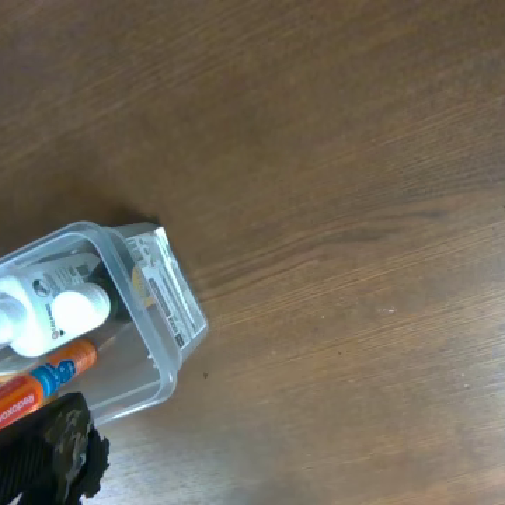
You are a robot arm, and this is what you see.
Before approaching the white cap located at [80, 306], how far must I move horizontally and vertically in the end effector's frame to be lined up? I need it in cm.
14.4 cm left, 7.9 cm down.
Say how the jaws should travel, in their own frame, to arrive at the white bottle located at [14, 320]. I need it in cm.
19.7 cm left, 9.6 cm down, 18.1 cm forward.
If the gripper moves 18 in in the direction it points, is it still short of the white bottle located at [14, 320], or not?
No.
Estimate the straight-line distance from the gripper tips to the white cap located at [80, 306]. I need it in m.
Approximately 0.238 m.
